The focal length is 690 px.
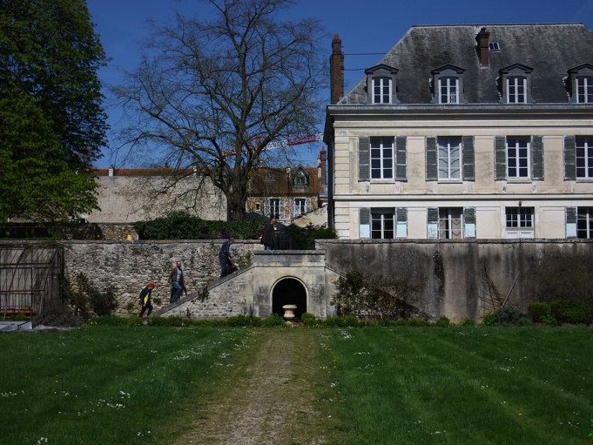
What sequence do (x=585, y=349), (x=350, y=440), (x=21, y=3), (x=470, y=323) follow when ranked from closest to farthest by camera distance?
(x=350, y=440)
(x=585, y=349)
(x=470, y=323)
(x=21, y=3)

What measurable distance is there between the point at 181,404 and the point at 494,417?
3785mm

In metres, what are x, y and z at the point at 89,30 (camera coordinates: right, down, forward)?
(-8.62, -8.00, 28.86)

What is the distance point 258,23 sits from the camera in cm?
2960

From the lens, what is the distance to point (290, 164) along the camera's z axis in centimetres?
2918

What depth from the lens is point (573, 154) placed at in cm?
2790

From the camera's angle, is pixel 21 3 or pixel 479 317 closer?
pixel 479 317

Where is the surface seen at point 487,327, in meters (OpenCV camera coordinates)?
(5.18, 2.84, 18.90)

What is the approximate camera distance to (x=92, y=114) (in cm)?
2979

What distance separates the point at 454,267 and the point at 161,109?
1429 cm

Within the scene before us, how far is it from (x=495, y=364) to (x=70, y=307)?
16430 mm

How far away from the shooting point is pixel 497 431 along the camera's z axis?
7.06m

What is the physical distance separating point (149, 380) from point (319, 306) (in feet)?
40.6

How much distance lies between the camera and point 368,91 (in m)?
28.0

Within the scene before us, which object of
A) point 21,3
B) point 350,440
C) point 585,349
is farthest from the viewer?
point 21,3

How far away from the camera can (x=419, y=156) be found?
27.8 meters

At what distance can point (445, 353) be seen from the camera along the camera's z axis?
12.3 meters

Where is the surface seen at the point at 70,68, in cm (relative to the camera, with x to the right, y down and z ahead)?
(-912, -621, 2795)

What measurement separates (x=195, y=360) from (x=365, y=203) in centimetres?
1684

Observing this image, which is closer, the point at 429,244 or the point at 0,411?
the point at 0,411

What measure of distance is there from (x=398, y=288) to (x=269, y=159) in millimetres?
9969

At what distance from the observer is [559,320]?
2124 cm
